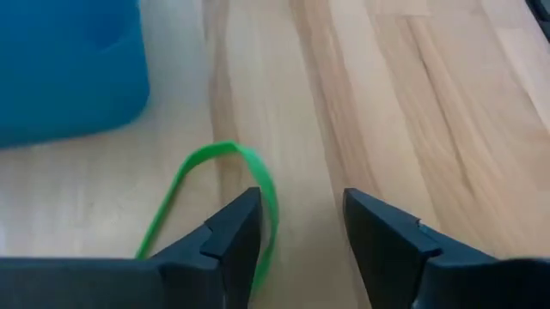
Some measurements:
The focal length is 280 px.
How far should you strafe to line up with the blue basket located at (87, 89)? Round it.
It's 7 centimeters left.

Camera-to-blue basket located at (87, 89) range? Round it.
Looks like 9 centimeters.

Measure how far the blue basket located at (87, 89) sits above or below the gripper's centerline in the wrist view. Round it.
That's 5 centimeters up, gripper frame.

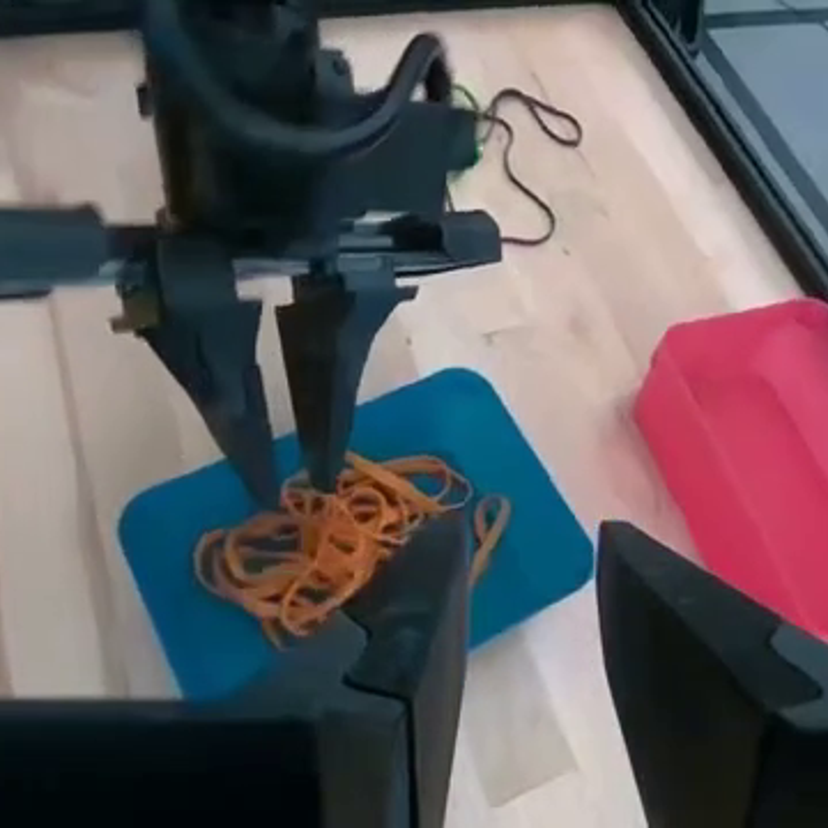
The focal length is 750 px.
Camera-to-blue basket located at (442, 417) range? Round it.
Looks like 40 centimeters.

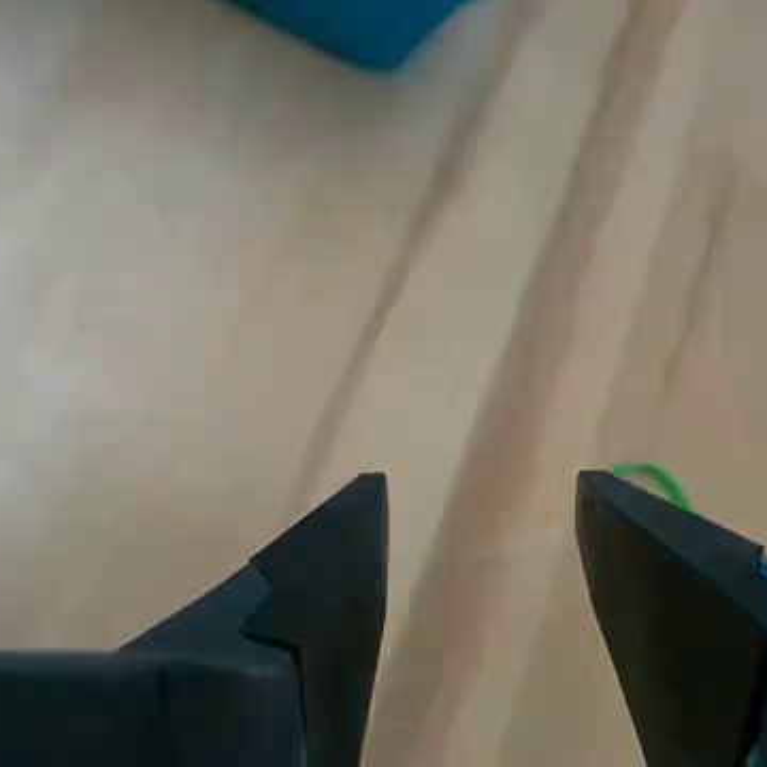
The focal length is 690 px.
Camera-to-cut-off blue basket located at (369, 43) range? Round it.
Looks like 22 centimeters.

